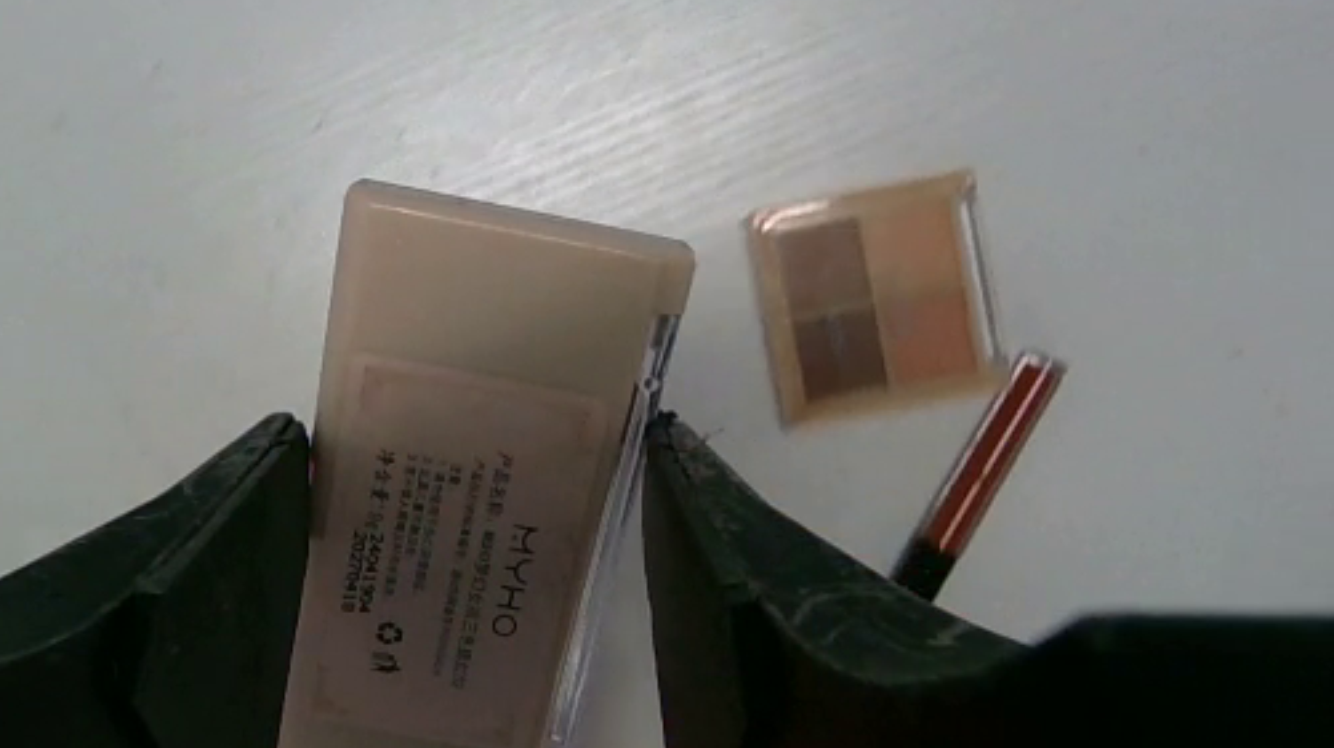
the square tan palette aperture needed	6.6cm.
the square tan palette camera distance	31.7cm.
